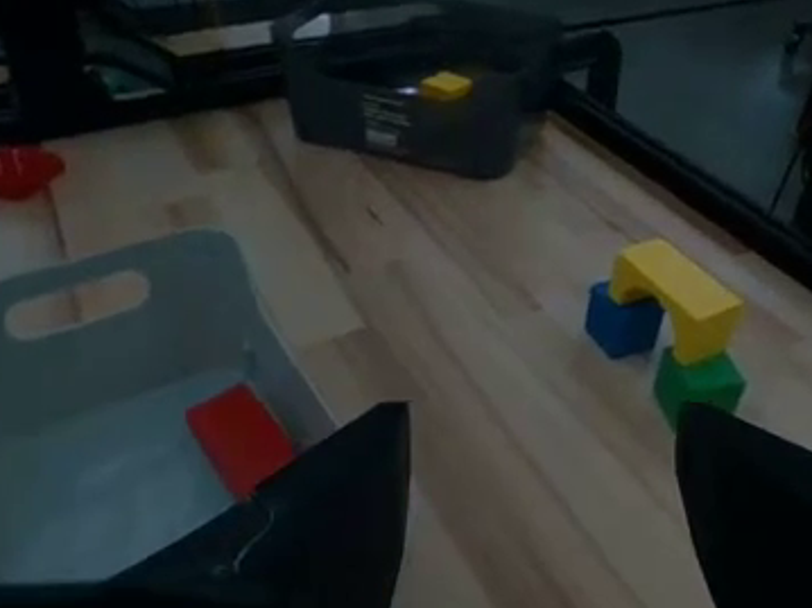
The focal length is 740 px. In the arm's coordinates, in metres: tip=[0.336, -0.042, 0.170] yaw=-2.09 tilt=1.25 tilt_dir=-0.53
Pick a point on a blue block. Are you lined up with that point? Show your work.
Blue block: at (620, 326)
Going straight down, the gripper lands: below the image
Offset right in the image ≈ 0.065 m
Offset up in the image ≈ 0.218 m
Image right, in the arm's axes = (cos(yaw), sin(yaw)) = (cos(-2.09), sin(-2.09)) = (-0.496, -0.868)
Image up, in the arm's axes = (-sin(yaw), cos(yaw)) = (0.868, -0.496)
Move = offset right × image right + offset up × image up = 0.065 × (-0.496, -0.868) + 0.218 × (0.868, -0.496) = (0.157, -0.165) m
Target = tip + move = (0.336, -0.042) + (0.157, -0.165) = (0.493, -0.207) m
Length of the move = √(0.157² + (-0.165)²) = 0.228 m
Lined up (within 0.02 m)? 0.228 ≥ 0.02, so no
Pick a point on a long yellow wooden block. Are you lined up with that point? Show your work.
Long yellow wooden block: at (657, 272)
Going straight down, the gripper lands: below the image
Offset right in the image ≈ 0.077 m
Offset up in the image ≈ 0.216 m
Image right, in the arm's axes = (cos(yaw), sin(yaw)) = (cos(-2.09), sin(-2.09)) = (-0.496, -0.868)
Image up, in the arm's axes = (-sin(yaw), cos(yaw)) = (0.868, -0.496)
Move = offset right × image right + offset up × image up = 0.077 × (-0.496, -0.868) + 0.216 × (0.868, -0.496) = (0.149, -0.174) m
Target = tip + move = (0.336, -0.042) + (0.149, -0.174) = (0.485, -0.216) m
Length of the move = √(0.149² + (-0.174)²) = 0.229 m
Lined up (within 0.02 m)? 0.229 ≥ 0.02, so no
